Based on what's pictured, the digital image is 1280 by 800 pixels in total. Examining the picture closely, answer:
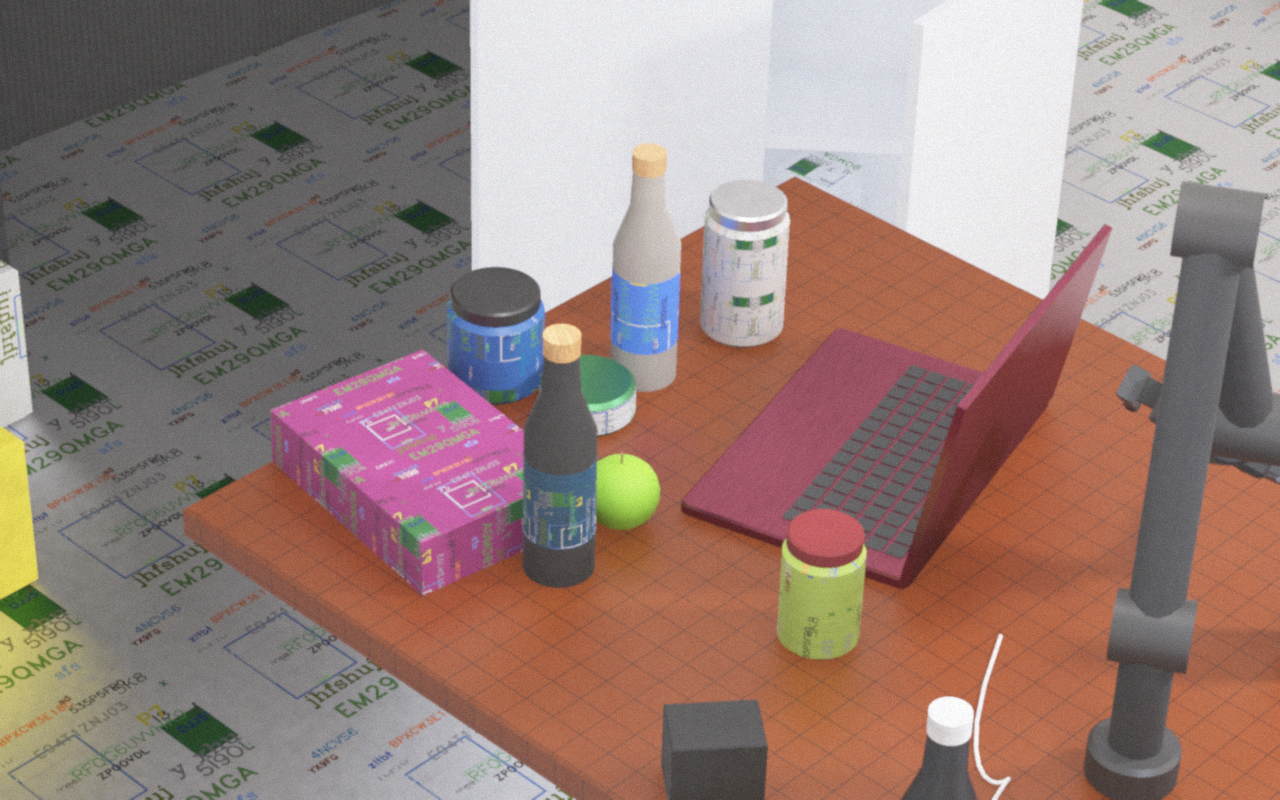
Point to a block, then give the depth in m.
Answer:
[714,751], 2.350 m

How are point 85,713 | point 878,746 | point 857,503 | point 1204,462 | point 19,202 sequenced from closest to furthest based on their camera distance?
point 1204,462 → point 878,746 → point 857,503 → point 85,713 → point 19,202

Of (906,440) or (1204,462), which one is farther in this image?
(906,440)

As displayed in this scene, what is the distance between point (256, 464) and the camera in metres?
4.081

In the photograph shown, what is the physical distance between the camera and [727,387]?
2.840 metres

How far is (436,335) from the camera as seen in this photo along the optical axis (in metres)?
4.334

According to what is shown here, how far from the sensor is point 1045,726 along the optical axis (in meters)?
2.472

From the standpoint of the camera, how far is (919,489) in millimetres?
2701

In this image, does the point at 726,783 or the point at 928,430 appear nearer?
the point at 726,783

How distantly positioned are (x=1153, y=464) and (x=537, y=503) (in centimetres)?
52.3

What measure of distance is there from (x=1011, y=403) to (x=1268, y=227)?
2076 mm

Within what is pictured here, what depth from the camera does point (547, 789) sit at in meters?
3.589

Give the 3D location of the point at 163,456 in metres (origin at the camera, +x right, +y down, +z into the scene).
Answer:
(-0.616, 0.073, 4.090)

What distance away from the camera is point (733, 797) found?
237.8cm

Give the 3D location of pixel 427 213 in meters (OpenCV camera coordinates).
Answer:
(-0.309, -0.271, 4.591)

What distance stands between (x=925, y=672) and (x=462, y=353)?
1.742 ft

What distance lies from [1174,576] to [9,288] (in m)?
2.109

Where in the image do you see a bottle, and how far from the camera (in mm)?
[646,277], 2761 mm

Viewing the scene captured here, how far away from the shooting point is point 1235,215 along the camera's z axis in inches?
87.90
